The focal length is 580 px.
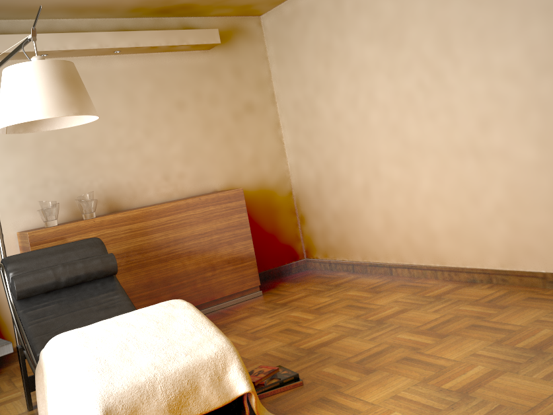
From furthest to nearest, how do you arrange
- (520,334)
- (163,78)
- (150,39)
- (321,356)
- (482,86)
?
1. (163,78)
2. (150,39)
3. (482,86)
4. (321,356)
5. (520,334)

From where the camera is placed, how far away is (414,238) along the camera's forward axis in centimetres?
442

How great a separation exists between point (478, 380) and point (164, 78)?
3549 mm

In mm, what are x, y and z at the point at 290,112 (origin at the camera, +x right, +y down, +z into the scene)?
(130, -894, 5409)

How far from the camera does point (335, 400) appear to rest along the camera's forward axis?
8.50 feet

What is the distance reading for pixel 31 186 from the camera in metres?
4.36

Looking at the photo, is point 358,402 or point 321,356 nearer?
point 358,402

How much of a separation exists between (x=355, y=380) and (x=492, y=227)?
5.33 feet

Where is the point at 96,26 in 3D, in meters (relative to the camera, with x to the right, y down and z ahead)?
(-1.46, -1.47, 4.65)

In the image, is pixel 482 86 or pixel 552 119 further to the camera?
pixel 482 86

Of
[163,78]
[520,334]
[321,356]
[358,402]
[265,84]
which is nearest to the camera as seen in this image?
[358,402]

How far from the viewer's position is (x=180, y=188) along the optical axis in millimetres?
5000

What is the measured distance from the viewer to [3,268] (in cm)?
337

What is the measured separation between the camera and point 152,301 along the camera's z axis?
438cm

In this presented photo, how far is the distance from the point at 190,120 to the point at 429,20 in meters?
2.22

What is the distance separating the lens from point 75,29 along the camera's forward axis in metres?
4.56

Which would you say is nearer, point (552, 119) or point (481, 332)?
point (481, 332)

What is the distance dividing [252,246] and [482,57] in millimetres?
2327

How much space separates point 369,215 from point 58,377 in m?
2.99

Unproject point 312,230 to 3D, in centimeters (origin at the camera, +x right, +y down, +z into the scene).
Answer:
(34, 21, 549)

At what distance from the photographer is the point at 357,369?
289cm

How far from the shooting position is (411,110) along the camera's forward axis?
13.7 ft

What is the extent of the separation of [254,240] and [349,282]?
3.43 feet
